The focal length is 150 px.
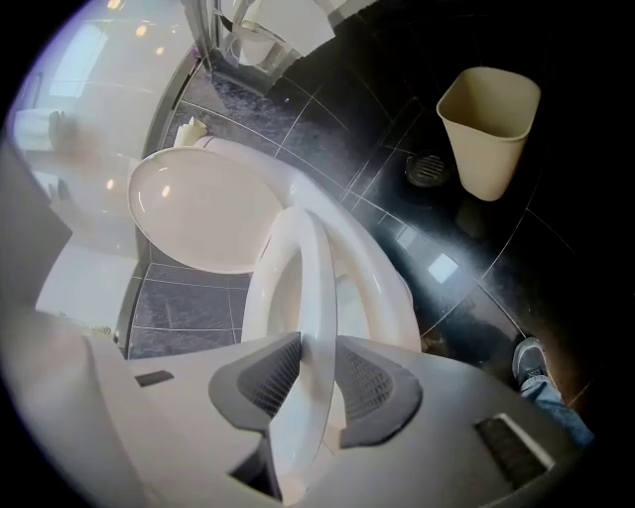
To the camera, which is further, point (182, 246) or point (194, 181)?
point (182, 246)

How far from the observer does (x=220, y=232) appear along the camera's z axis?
14.96 inches

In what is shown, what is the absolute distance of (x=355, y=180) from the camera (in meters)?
0.73

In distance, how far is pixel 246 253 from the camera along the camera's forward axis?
43.9 cm

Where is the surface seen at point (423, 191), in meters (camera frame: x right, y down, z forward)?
(0.409, -0.263, 0.486)

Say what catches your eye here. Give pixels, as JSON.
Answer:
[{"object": "beige waste bin", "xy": [487, 130]}, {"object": "seat", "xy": [312, 297]}]

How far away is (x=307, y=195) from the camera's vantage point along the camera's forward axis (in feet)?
1.09

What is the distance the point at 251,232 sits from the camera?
405 mm

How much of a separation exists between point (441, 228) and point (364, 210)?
1.131 feet

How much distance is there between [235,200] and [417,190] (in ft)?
2.10

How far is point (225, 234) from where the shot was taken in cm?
38.8

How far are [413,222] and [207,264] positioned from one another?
743 millimetres

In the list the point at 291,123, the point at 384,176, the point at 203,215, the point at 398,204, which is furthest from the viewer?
the point at 384,176

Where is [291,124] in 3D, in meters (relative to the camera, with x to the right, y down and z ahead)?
(-0.102, -0.509, 0.447)

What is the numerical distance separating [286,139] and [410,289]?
0.73 metres

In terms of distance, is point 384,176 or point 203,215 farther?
point 384,176

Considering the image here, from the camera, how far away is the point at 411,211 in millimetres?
518

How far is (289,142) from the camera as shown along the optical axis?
0.49 metres
